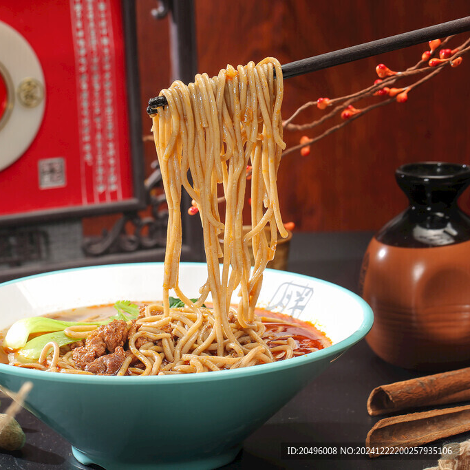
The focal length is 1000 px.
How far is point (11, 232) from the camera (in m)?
0.86
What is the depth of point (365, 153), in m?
0.98
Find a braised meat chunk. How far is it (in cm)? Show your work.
Location: (101, 347)
Edge pixels: (82, 369), (126, 324)
Size in the image = √((126 - 82)² + (369 - 324)²) = 63 px
True size ≈ 3.3 cm
Depth = focal length · true size / size in the image = 1000 · 3.3 / 63 = 52.4 cm
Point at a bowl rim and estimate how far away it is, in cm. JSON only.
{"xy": [173, 378], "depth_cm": 44.7}
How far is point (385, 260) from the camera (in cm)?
61.7
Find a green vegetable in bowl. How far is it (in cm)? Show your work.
Location: (55, 331)
Edge pixels: (4, 345), (138, 307)
Size in the image = √((138 - 4)² + (345 - 307)²) = 139 px
True size ≈ 7.8 cm
Depth = focal length · true size / size in the image = 1000 · 7.8 / 139 = 56.1 cm
